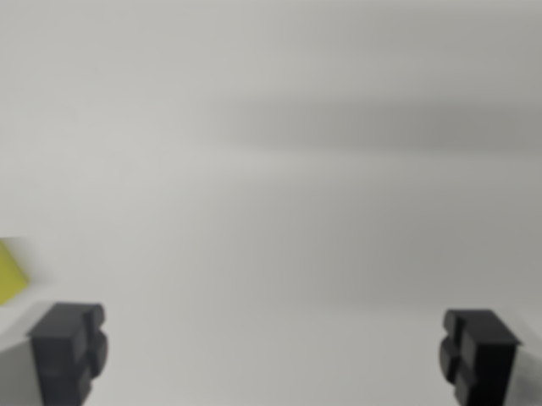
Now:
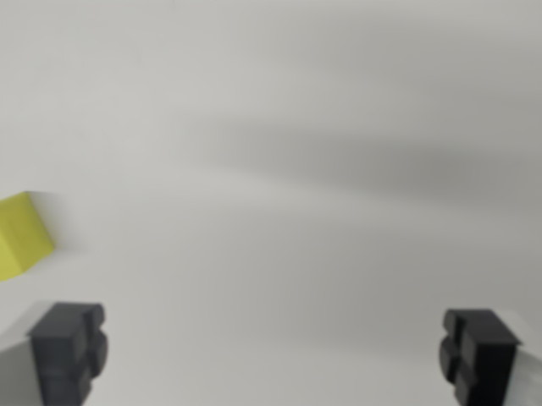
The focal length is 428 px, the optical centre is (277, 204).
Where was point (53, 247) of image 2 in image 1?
[27, 282]
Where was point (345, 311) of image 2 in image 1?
[282, 304]
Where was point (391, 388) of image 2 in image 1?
[334, 366]
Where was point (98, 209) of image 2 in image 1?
[60, 246]
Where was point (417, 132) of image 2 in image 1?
[314, 146]
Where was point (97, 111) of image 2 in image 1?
[47, 165]
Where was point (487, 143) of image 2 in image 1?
[375, 147]
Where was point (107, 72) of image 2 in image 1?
[50, 133]
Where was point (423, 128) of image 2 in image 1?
[318, 142]
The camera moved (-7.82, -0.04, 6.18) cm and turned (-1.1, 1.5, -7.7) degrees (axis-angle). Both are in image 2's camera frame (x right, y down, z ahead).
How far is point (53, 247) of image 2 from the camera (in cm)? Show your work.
Match in image 1: (27, 282)
Lens distortion: small
Corrected for the turn = (27, 282) rotated by (1.1, -1.5, 7.7) degrees = (5, 239)
Disparity in x = 5 − 53 = -48 px
Pixels from centre = 5 − 277 = -272 px
Depth = (focal length × move right − pixels from centre × move ahead) / disparity = (428 × (-7.82) − (-272) × 6.18) / (-48) = (-3346.96 − (-1680.96)) / (-48) = -1666 / (-48) = 34.7 cm
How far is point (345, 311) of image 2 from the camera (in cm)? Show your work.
Match in image 1: (282, 304)
Lens distortion: small
Corrected for the turn = (282, 304) rotated by (1.1, -1.5, 7.7) degrees = (258, 294)
Disparity in x = 258 − 345 = -87 px
Pixels from centre = 258 − 277 = -19 px
Depth = (focal length × move right − pixels from centre × move ahead) / disparity = (428 × (-7.82) − (-19) × 6.18) / (-87) = (-3346.96 − (-117.42)) / (-87) = -3229.54 / (-87) = 37.1 cm
